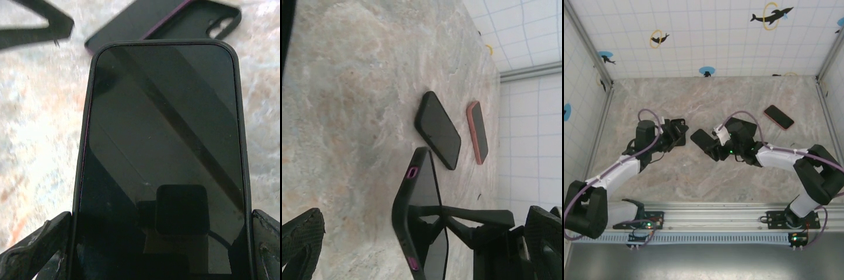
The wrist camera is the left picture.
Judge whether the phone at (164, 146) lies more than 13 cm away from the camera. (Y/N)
N.
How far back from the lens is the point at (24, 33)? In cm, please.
15.1 cm.
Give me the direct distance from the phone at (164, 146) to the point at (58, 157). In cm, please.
16.6 cm.
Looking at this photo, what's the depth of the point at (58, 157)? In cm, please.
23.6 cm.
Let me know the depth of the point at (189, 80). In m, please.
0.107 m.
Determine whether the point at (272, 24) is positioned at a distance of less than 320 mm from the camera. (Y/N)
Y.
